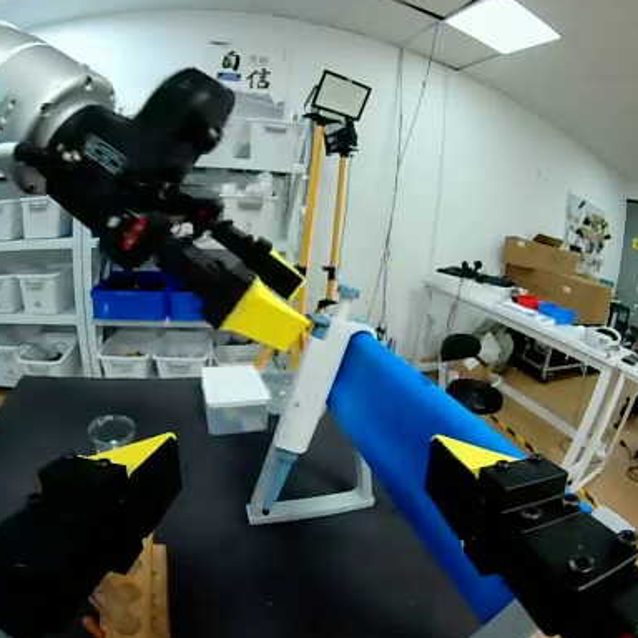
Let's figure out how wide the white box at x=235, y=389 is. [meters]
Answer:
From the image, the width of the white box at x=235, y=389 is estimated at 0.104 m.
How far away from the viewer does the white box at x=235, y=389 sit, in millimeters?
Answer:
The white box at x=235, y=389 has a depth from the camera of 567 mm.
